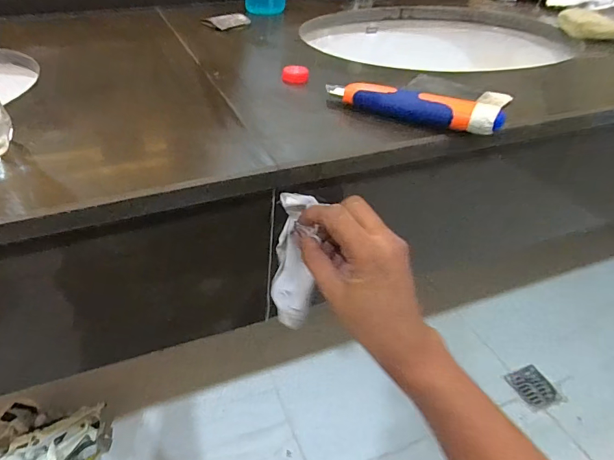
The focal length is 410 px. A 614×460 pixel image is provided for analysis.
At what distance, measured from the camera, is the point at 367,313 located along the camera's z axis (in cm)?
33.7

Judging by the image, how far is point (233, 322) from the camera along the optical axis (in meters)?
0.440

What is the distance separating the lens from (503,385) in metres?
1.130

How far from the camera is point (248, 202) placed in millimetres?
343

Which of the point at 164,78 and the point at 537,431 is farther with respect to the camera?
the point at 537,431

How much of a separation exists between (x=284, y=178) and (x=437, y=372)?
19.6cm

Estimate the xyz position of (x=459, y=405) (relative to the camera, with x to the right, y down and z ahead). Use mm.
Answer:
(113, 134, 335)

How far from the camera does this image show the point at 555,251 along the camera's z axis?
6.206ft

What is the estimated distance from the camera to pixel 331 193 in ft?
1.273

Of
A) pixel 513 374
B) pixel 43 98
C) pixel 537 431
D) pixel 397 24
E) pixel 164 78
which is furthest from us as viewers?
pixel 513 374

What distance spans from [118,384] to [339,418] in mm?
545

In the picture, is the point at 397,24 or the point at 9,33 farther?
the point at 397,24

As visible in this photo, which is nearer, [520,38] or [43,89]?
[43,89]

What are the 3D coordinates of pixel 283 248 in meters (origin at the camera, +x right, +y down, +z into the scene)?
(-0.026, 0.018, 0.393)

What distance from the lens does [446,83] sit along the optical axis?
476 millimetres

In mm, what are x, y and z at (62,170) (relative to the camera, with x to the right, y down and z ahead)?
(-194, -47, 298)

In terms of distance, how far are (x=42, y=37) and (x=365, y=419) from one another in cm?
99.4

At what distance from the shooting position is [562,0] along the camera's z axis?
2.653 feet

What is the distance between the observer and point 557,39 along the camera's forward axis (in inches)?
28.84

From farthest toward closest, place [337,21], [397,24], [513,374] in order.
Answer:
[513,374]
[397,24]
[337,21]

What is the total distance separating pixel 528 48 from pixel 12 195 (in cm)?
80.8

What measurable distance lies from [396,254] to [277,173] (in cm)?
11.4

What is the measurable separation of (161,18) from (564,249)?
183.6 cm
